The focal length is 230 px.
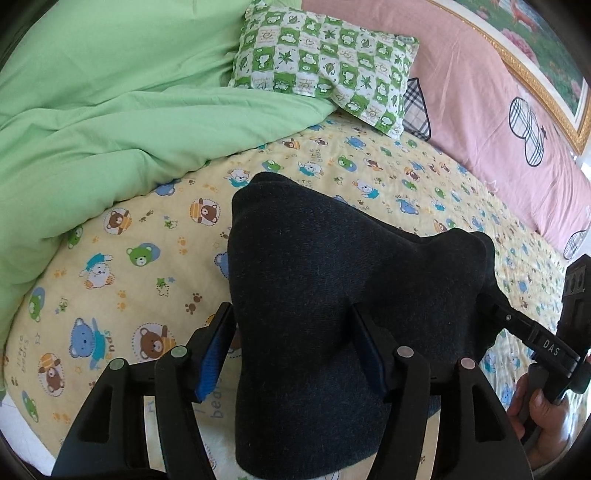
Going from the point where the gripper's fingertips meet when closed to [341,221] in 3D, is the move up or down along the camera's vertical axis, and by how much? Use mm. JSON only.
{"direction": "up", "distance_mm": 50}

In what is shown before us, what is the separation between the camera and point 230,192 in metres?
0.24

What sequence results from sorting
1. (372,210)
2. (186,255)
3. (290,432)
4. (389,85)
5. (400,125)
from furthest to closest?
(400,125)
(389,85)
(372,210)
(186,255)
(290,432)

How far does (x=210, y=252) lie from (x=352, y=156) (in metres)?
0.28

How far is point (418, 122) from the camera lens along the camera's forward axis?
1.384 ft

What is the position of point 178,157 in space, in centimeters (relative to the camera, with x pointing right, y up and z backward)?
(-12.4, 10.0, -21.8)

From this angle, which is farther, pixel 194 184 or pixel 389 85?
pixel 389 85

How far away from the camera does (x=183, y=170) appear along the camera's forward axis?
0.23 metres

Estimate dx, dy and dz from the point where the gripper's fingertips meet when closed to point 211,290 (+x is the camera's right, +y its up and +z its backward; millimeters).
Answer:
(-60, 2, -34)

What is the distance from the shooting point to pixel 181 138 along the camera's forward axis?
21.5 centimetres

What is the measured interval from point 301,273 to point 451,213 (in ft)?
1.18

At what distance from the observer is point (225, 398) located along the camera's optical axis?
11.8 centimetres

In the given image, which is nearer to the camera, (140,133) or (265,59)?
(140,133)

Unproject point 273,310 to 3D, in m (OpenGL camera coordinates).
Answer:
(-0.008, -0.028, -0.099)

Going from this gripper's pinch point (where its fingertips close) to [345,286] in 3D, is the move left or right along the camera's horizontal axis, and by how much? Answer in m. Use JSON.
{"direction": "right", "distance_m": 0.028}

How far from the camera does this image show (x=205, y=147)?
0.24m

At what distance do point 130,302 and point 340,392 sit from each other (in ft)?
0.50

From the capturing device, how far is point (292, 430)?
7.4 cm

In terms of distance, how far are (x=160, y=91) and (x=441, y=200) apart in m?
0.54

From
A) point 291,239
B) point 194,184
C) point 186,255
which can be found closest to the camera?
point 291,239

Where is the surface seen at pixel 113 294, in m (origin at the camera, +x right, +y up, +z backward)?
(-0.138, -0.037, -0.134)

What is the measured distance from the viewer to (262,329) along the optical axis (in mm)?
96

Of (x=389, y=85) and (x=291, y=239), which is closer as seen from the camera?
(x=291, y=239)

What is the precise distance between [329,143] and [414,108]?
0.913 ft

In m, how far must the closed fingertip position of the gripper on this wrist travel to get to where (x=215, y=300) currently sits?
0.06

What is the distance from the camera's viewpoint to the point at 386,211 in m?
0.28
